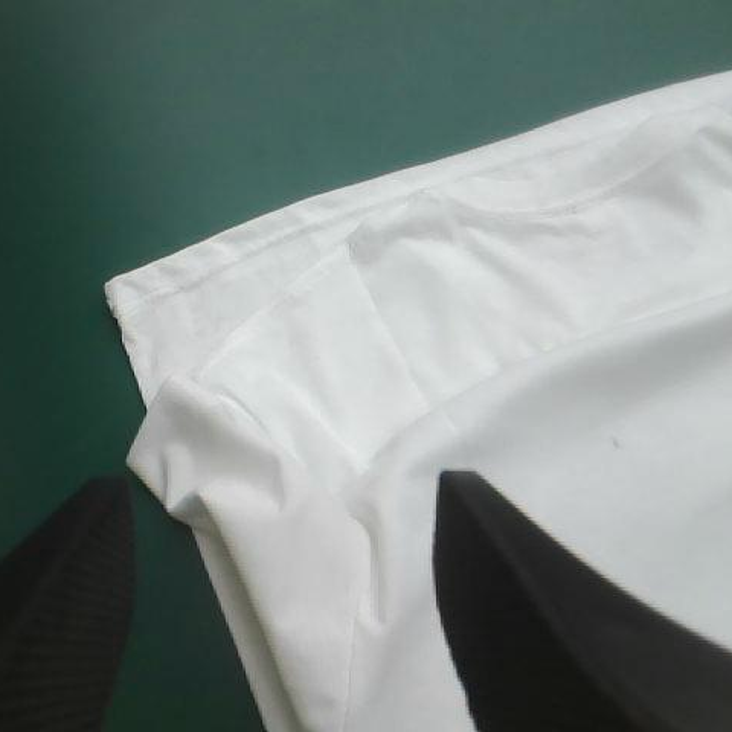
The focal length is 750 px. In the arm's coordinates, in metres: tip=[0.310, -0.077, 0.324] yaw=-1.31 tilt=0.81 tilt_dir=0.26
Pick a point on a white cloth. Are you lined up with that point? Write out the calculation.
White cloth: at (532, 311)
Where the gripper would land if it went straight down: (287, 627)
Error right in the image ≈ 0.136 m
Error up in the image ≈ 0.157 m
Image right, in the arm's axes = (cos(yaw), sin(yaw)) = (cos(-1.31), sin(-1.31)) = (0.258, -0.966)
Image up, in the arm's axes = (-sin(yaw), cos(yaw)) = (0.966, 0.258)
Move = error right · image right + error up · image up = 0.136 · (0.258, -0.966) + 0.157 · (0.966, 0.258) = (0.187, -0.091) m
Goal = tip + move = (0.310, -0.077) + (0.187, -0.091) = (0.497, -0.168) m
Length of the move = √(0.187² + (-0.091)²) = 0.208 m
Lined up (within 0.02 m)? 0.208 ≥ 0.02, so no
